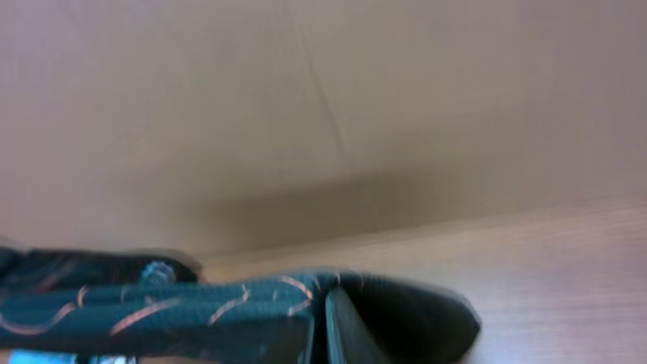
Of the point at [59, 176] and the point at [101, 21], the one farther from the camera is the point at [59, 176].
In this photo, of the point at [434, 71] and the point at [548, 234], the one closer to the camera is the point at [434, 71].
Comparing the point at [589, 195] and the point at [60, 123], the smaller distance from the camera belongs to the point at [60, 123].
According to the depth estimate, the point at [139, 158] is 0.503 m from the camera.
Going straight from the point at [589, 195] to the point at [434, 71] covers 0.384 m.
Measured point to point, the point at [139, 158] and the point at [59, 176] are 0.170 m apart.
